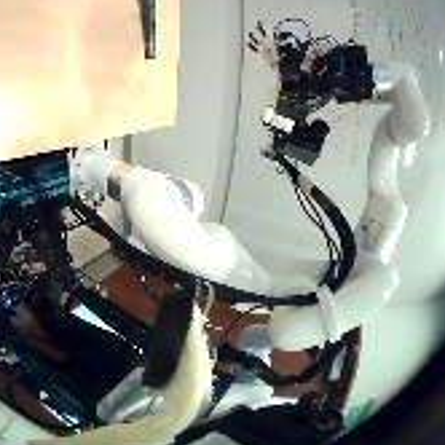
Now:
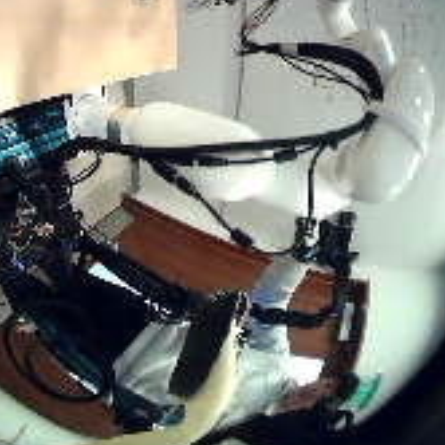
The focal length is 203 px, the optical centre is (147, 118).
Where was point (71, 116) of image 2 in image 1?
[73, 167]
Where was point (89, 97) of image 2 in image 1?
[92, 150]
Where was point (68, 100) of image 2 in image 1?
[71, 152]
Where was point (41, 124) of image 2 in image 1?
[43, 173]
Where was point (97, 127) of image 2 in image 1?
[98, 180]
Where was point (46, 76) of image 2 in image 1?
[55, 130]
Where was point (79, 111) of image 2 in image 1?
[81, 162]
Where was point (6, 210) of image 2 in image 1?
[2, 246]
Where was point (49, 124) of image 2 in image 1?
[51, 173]
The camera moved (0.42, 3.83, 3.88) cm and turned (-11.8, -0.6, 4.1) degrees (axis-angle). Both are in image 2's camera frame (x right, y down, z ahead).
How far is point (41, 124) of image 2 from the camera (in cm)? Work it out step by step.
Match in image 1: (43, 173)
Lens distortion: too large to triangulate
Depth by eye ≈ 42.5 cm
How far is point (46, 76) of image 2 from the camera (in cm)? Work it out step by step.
Match in image 1: (55, 130)
Lens distortion: too large to triangulate
Depth by eye ≈ 36.7 cm
